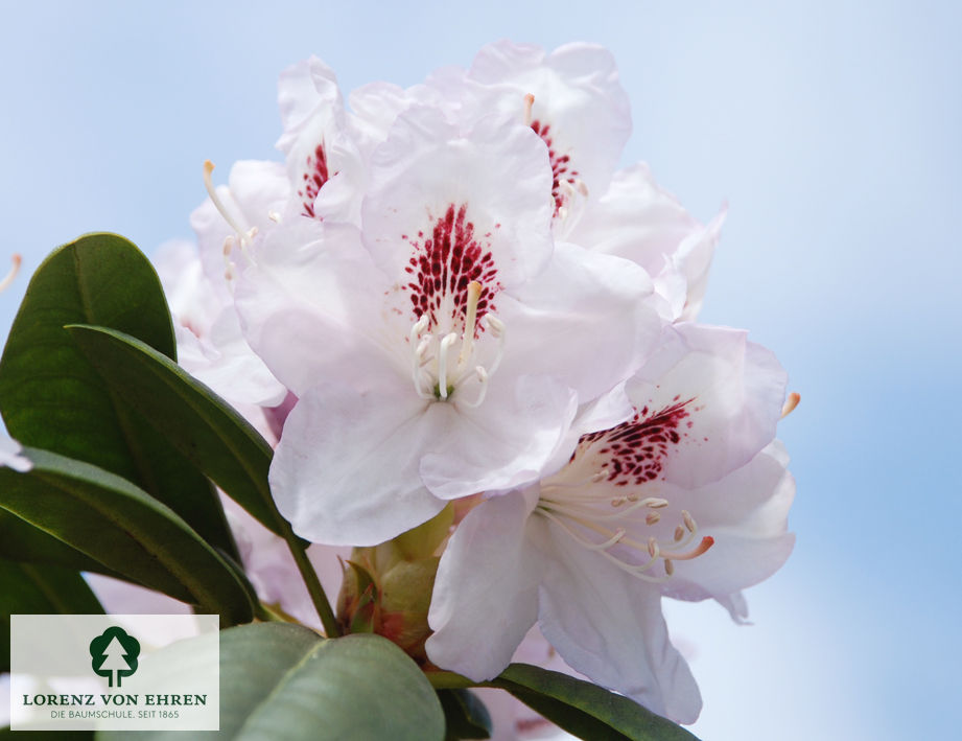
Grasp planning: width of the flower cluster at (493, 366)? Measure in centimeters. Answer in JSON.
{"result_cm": 15.0}
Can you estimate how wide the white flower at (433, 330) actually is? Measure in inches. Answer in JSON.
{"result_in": 3.4}
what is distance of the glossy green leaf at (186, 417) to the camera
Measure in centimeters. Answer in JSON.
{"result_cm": 31.6}
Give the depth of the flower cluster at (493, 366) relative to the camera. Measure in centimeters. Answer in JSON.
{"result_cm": 30.4}
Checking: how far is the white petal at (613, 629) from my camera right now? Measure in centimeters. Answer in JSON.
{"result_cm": 31.9}
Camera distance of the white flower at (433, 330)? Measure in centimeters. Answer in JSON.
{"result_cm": 31.6}
